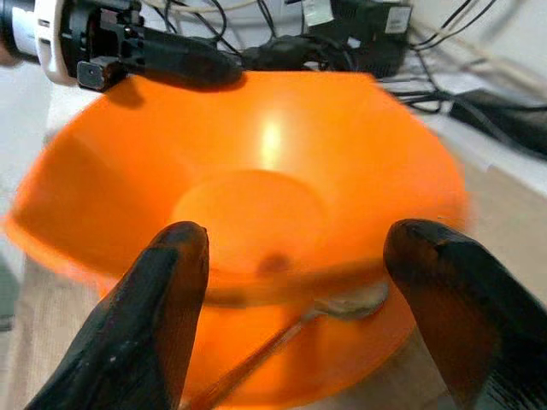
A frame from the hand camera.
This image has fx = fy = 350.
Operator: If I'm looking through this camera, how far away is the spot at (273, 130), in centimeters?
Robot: 27.1 cm
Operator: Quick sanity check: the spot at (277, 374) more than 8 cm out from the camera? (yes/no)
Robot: yes
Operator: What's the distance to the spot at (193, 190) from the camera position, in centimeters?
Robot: 26.4 cm
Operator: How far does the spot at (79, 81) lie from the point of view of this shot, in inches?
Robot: 8.7 in
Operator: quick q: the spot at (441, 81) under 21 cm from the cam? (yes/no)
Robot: no
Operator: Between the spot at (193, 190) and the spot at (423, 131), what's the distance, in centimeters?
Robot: 16.7 cm
